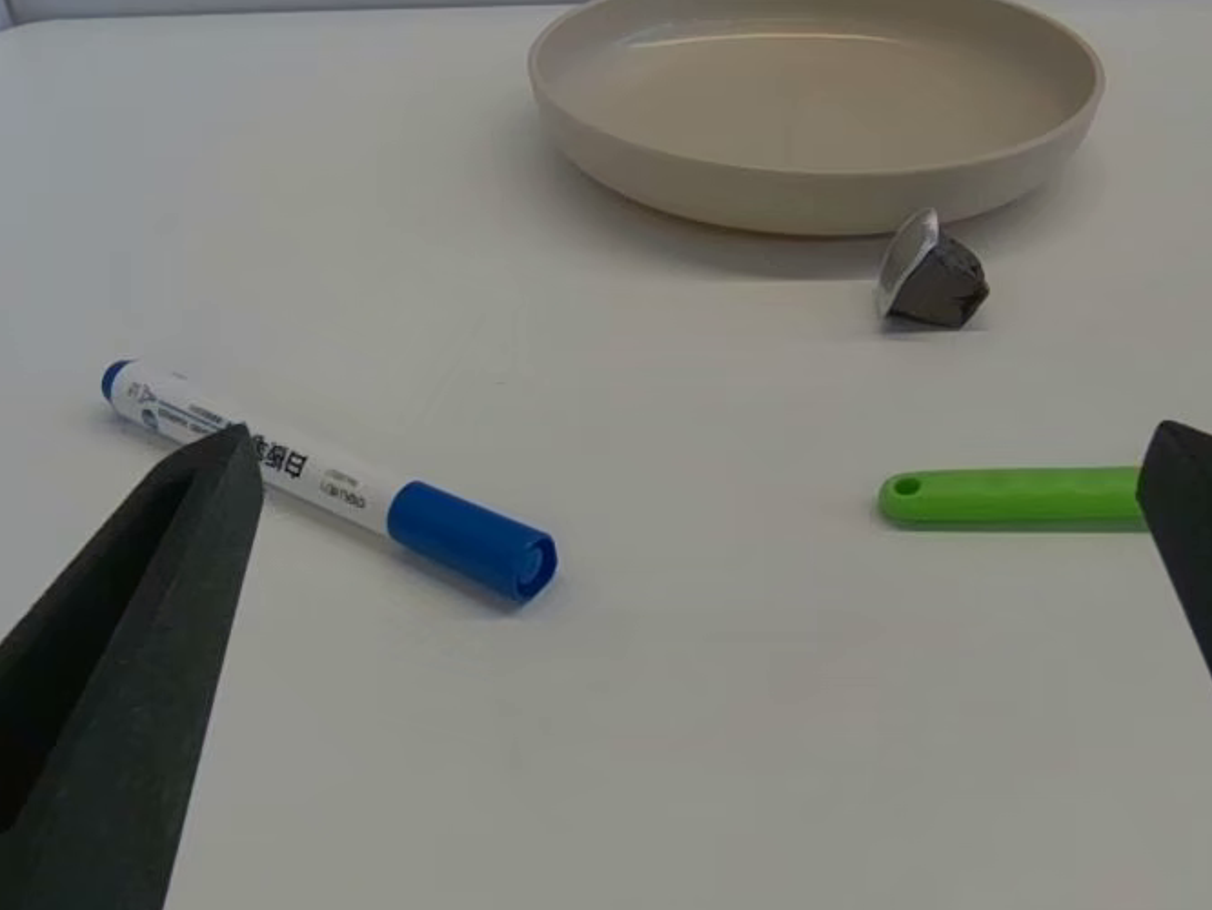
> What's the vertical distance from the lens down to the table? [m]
0.19
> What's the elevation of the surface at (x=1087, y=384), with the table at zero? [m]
0.00
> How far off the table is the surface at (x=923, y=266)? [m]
0.02
